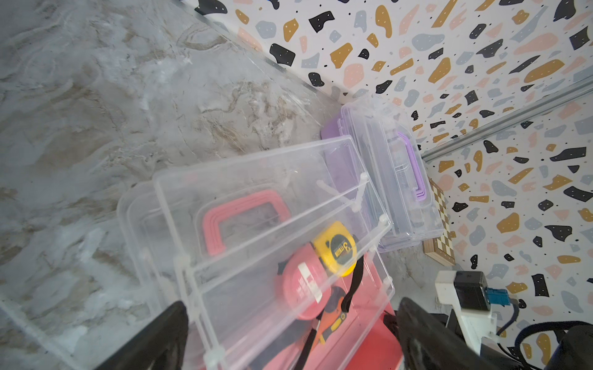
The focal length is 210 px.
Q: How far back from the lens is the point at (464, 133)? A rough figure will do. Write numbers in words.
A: seventy-two centimetres
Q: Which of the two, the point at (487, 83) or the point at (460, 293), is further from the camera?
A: the point at (487, 83)
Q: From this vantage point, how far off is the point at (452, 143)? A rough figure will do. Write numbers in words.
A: seventy-six centimetres
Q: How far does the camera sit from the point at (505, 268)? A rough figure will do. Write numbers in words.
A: sixty centimetres
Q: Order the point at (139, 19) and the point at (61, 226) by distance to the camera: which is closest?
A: the point at (61, 226)
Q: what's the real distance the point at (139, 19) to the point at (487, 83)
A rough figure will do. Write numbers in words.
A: seventy-six centimetres
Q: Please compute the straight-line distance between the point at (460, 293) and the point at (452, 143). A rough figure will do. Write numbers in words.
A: seventy-two centimetres
